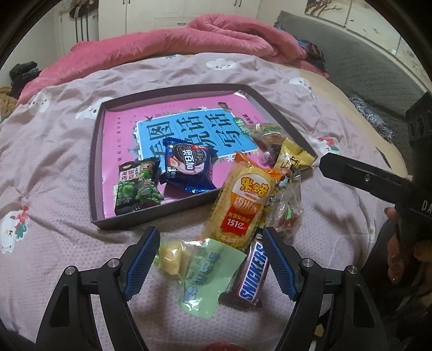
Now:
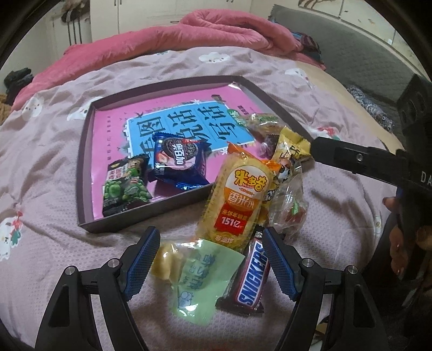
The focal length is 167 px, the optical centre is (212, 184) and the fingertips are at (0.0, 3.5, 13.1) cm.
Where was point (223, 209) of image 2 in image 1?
[229, 212]
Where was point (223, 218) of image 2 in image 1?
[229, 220]
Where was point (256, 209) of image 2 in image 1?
[258, 213]
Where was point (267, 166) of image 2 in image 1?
[270, 174]
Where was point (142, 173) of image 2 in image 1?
[153, 175]
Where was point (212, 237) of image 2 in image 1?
[217, 237]
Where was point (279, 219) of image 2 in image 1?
[274, 224]
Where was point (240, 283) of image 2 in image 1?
[241, 279]
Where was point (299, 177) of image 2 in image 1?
[295, 185]
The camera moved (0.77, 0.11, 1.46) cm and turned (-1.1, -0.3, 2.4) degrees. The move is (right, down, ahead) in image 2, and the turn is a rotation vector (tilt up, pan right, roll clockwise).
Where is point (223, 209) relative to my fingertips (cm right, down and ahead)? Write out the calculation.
In image 1: (229, 212)
Lens distortion: small
Corrected for the turn = (229, 212) rotated by (1.1, 0.3, -2.4) degrees = (231, 208)
Disparity in x = 231 − 223 = 8 px, too small to triangulate
Depth ≈ 12.5 cm
Right of the camera = (x − centre x) × depth ÷ focal length = (223 − 212) × 12.5 ÷ 167 = 0.8 cm
Down from the camera = (y − centre y) × depth ÷ focal length = (209 − 184) × 12.5 ÷ 167 = 1.9 cm
Offset = (right, down, depth) − fingertips = (0.8, 1.9, 12.5) − (0.0, 3.5, 13.1) = (0.8, -1.6, -0.6) cm
Between the fingers? maybe
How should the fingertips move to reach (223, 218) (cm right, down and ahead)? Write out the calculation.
In image 1: (229, 220)
Lens distortion: small
Corrected for the turn = (229, 220) rotated by (1.1, 0.3, -2.4) degrees = (231, 216)
Disparity in x = 231 − 223 = 8 px, too small to triangulate
Depth ≈ 12.7 cm
Right of the camera = (x − centre x) × depth ÷ focal length = (223 − 212) × 12.7 ÷ 167 = 0.8 cm
Down from the camera = (y − centre y) × depth ÷ focal length = (218 − 184) × 12.7 ÷ 167 = 2.6 cm
Offset = (right, down, depth) − fingertips = (0.8, 2.6, 12.7) − (0.0, 3.5, 13.1) = (0.8, -0.9, -0.4) cm
Between the fingers? yes
